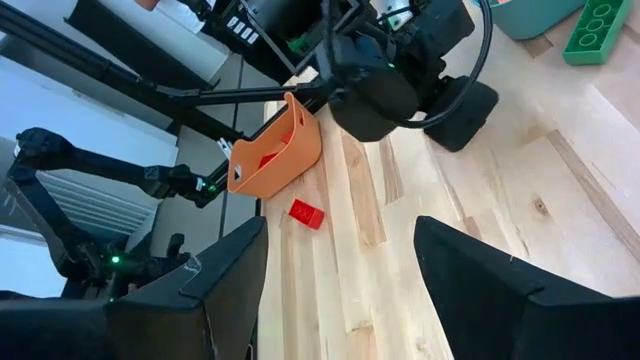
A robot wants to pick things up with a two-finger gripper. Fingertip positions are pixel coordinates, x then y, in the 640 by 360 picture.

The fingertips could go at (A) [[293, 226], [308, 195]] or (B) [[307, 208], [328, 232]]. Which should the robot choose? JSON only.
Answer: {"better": "A", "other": "finger_hits_object"}

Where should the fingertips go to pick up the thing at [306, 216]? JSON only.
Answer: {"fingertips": [[303, 229], [316, 201]]}

